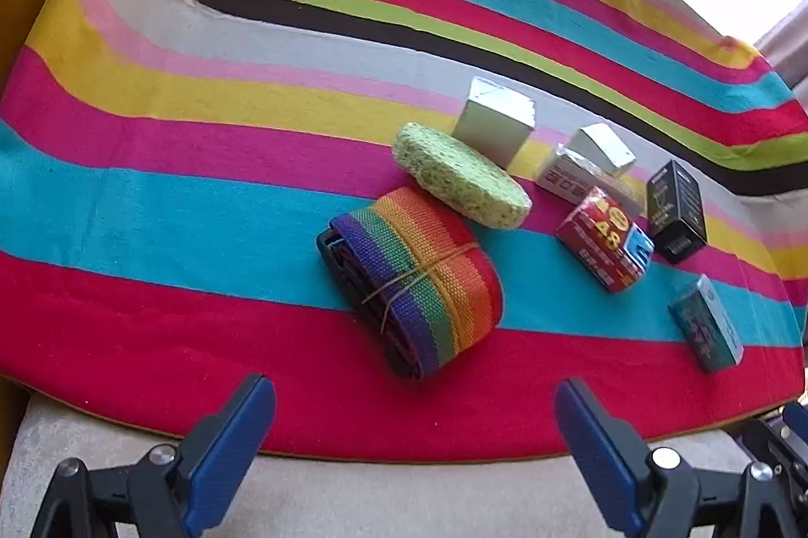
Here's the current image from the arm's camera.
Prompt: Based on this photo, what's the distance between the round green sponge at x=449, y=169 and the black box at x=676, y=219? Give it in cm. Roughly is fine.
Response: 19 cm.

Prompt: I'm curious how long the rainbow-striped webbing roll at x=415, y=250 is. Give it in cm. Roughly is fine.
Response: 7 cm.

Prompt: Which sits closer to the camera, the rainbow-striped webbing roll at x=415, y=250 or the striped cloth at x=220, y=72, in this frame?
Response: The rainbow-striped webbing roll.

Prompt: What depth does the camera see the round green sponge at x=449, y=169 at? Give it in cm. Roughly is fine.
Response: 16 cm.

